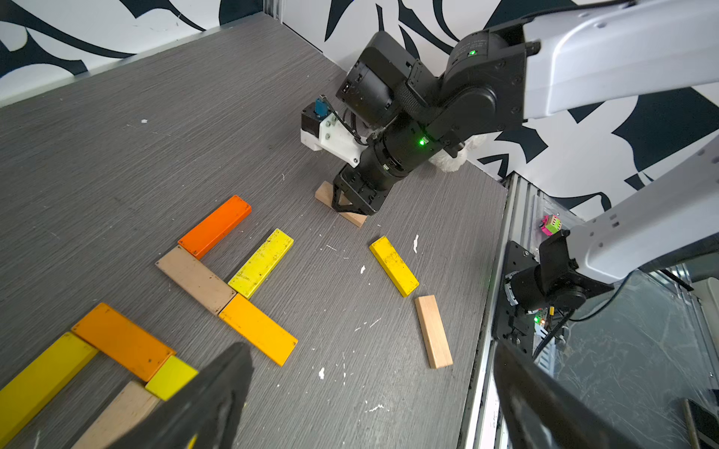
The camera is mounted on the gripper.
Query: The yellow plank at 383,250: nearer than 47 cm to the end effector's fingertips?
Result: yes
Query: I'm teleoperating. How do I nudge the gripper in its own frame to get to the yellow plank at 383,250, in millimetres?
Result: 28 to the right; 137 down; 270 forward
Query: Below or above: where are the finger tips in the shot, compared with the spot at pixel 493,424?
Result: above
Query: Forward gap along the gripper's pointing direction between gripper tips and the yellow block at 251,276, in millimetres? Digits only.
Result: 187
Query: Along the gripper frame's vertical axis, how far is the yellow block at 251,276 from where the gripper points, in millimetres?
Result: 118 down
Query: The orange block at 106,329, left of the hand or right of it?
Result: left
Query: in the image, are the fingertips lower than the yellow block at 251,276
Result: yes
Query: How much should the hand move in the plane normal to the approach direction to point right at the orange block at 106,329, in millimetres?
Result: 256 to the left; 117 down
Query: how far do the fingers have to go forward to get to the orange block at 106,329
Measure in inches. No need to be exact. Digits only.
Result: 4
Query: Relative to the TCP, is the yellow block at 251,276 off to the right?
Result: no
